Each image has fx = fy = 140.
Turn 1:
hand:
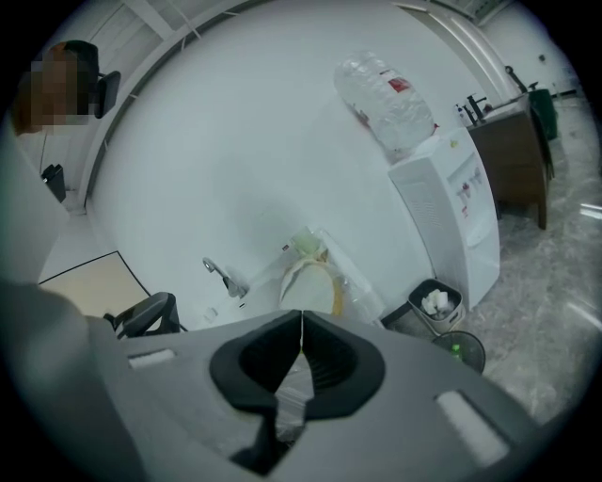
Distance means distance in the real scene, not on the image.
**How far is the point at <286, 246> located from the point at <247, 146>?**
48.4 cm

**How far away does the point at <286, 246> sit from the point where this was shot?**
55.3 cm

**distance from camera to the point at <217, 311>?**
72.3 cm

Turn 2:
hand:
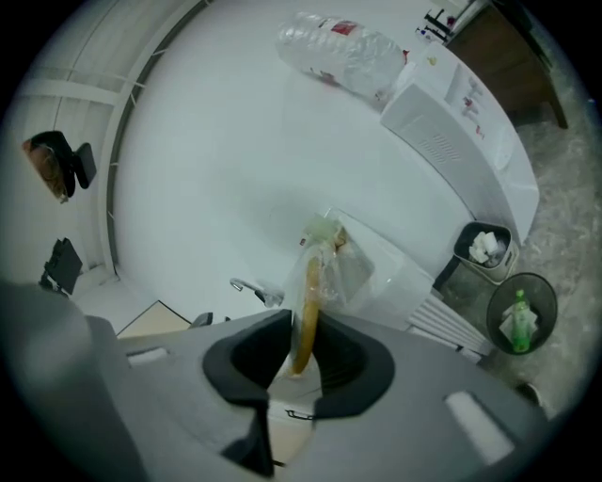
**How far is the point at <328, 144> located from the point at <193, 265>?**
97.5 cm

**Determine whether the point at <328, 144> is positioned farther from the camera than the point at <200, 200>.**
No

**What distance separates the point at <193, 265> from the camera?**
74.5 cm

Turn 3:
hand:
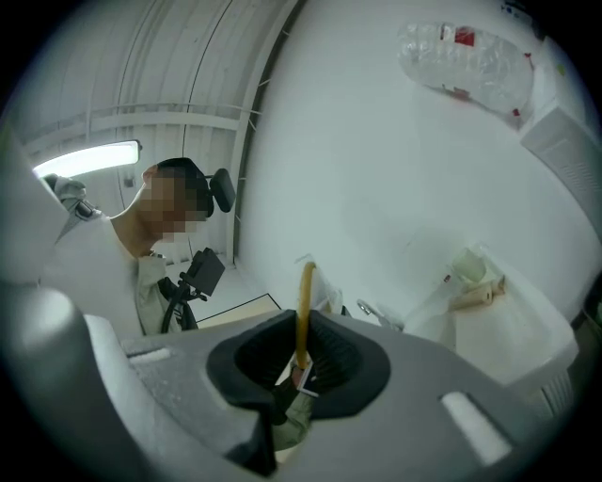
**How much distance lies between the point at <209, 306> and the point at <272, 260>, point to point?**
99.3 cm

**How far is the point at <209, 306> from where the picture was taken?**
139.4 cm

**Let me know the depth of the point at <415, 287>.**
49.5 cm

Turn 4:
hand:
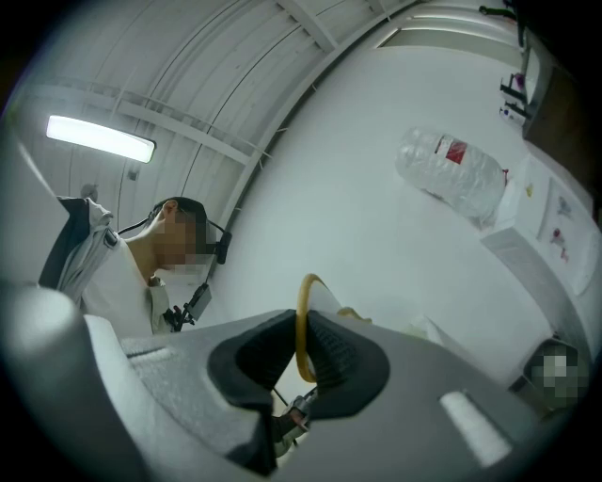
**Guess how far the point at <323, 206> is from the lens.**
88.2 cm

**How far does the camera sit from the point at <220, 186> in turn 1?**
59.6 cm

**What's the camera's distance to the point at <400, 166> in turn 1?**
45.9 cm

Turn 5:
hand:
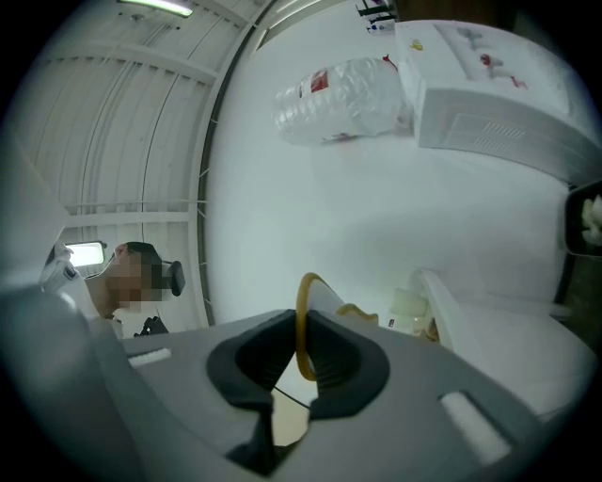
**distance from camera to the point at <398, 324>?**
35.2 cm

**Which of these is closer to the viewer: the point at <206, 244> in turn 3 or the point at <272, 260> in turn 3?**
The point at <272, 260> in turn 3

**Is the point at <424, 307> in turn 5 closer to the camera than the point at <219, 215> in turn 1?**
Yes

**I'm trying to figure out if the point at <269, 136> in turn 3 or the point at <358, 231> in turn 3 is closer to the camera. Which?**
The point at <358, 231> in turn 3

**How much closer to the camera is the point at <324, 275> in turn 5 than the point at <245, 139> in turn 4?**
64.8 cm

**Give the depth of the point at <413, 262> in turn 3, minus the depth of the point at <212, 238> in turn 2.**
-17.4 cm

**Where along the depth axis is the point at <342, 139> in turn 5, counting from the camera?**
48.7 cm

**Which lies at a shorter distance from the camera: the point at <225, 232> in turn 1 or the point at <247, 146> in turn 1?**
The point at <247, 146> in turn 1

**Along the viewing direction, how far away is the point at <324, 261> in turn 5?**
58.9 cm

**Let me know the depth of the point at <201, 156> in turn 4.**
114.7 cm

